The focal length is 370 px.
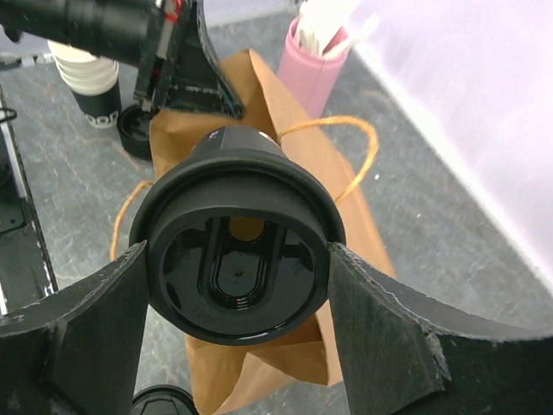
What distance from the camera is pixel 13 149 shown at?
1.861 feet

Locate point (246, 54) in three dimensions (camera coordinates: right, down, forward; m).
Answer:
(-0.026, -0.128, 0.312)

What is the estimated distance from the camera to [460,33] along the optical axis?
2.195ft

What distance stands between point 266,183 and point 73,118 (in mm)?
618

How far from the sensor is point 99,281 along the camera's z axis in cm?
9.6

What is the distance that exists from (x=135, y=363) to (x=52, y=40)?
271mm

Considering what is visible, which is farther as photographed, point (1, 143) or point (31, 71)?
point (31, 71)

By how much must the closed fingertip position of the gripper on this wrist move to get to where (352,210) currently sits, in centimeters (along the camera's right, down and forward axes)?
(9.3, -1.4, 24.8)

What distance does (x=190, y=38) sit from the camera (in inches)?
11.27

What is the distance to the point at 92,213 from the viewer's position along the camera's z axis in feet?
1.807

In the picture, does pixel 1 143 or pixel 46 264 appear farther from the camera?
pixel 1 143

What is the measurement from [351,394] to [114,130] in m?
0.626

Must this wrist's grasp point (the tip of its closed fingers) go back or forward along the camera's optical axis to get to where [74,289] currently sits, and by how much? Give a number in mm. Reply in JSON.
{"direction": "back", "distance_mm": 57}

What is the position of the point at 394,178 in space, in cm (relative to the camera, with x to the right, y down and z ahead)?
(21.3, -5.3, 70.1)

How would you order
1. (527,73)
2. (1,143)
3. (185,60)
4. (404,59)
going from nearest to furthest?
(185,60), (1,143), (527,73), (404,59)

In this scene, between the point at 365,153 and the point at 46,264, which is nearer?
the point at 46,264

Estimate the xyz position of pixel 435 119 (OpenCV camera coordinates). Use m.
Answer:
(0.313, -0.174, 0.767)

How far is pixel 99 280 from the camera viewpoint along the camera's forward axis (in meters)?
0.097

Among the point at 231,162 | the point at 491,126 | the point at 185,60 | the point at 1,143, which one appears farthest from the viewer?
the point at 491,126

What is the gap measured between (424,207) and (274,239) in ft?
1.992

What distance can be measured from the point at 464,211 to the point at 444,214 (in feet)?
0.141

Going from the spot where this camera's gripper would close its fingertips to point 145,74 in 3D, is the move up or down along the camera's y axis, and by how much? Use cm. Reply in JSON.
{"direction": "up", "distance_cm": 12.1}

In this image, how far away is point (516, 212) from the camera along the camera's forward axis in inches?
27.15

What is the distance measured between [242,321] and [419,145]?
690 millimetres

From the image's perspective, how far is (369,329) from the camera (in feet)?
0.315

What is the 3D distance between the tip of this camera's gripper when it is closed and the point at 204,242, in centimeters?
1.8

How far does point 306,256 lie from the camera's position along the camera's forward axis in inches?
5.51
